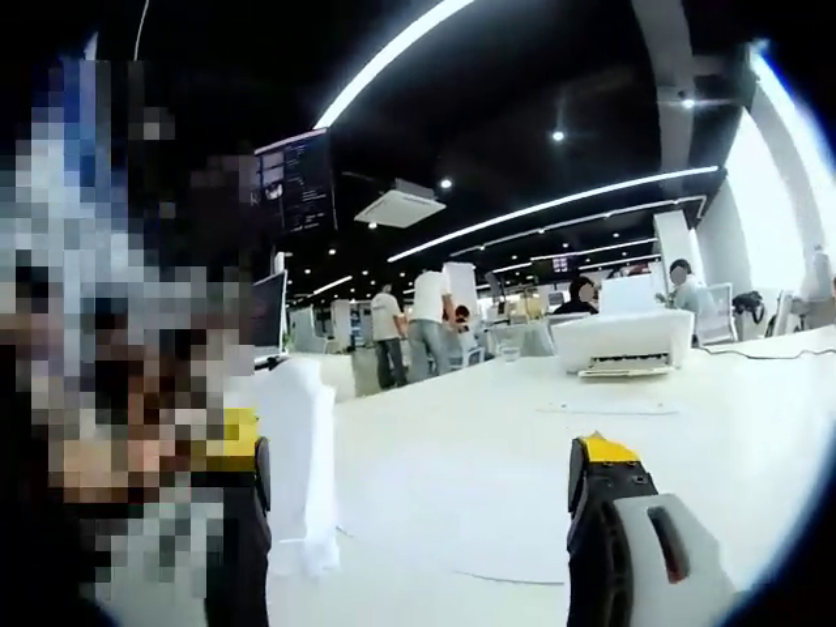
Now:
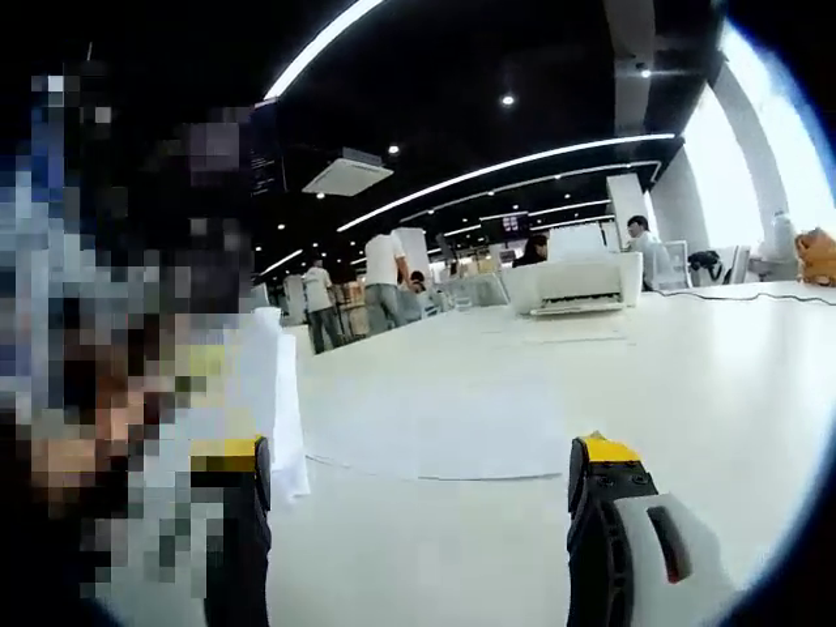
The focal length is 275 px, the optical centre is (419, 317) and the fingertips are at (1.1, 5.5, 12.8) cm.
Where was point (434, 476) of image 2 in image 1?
[461, 570]
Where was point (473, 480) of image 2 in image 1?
[500, 580]
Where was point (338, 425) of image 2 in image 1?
[369, 496]
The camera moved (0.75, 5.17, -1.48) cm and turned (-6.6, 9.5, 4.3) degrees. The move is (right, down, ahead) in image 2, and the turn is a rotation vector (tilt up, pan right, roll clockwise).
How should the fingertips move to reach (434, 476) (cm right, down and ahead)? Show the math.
In image 1: (461, 570)
Lens distortion: too large to triangulate
Depth ≈ 17.4 cm
Right of the camera ≈ 1.1 cm
Down from the camera ≈ 11.4 cm
From the fingertips = (right, down, depth) - fingertips = (1.1, 11.4, 17.4) - (1.1, 5.5, 12.8) = (0.0, 5.9, 4.6) cm
Between the fingers? no
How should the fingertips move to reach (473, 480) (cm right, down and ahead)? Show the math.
In image 1: (500, 580)
Lens distortion: too large to triangulate
Depth ≈ 16.2 cm
Right of the camera ≈ 3.7 cm
Down from the camera ≈ 11.1 cm
From the fingertips = (right, down, depth) - fingertips = (3.7, 11.1, 16.2) - (1.1, 5.5, 12.8) = (2.6, 5.6, 3.4) cm
Between the fingers? no
